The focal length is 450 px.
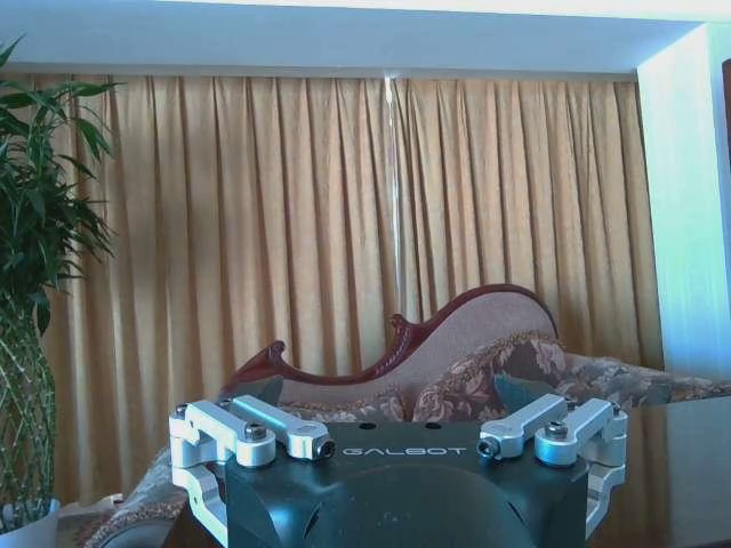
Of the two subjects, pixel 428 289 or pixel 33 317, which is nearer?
pixel 33 317

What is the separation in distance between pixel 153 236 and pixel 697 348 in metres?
2.91

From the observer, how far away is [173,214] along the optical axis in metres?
2.46

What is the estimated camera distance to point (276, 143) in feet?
8.41

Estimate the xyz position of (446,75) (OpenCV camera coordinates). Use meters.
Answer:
(0.482, -1.248, 2.735)

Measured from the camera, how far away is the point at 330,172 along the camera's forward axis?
261.5 cm

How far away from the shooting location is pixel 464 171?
2.79 metres

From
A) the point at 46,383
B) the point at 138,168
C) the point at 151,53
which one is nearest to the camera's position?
the point at 46,383

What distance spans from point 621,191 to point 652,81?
2.339 ft

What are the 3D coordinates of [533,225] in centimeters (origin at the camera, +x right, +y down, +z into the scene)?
(106.3, -34.8, 285.9)

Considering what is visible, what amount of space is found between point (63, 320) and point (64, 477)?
81.7 centimetres

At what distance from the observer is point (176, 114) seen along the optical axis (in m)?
2.47

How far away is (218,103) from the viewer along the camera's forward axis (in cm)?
251.9

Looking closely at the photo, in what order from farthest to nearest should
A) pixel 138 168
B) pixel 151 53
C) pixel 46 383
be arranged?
1. pixel 138 168
2. pixel 151 53
3. pixel 46 383

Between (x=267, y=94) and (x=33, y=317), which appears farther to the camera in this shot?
(x=267, y=94)

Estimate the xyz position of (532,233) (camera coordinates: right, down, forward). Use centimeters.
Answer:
(105.6, -29.7, 286.1)

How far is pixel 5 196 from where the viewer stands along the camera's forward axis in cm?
163.5

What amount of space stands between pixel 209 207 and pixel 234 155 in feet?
1.06

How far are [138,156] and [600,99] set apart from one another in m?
2.90

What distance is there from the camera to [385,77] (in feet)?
8.78

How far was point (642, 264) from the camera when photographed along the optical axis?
2915 mm

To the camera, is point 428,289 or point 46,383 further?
point 428,289

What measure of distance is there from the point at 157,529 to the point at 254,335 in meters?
1.50
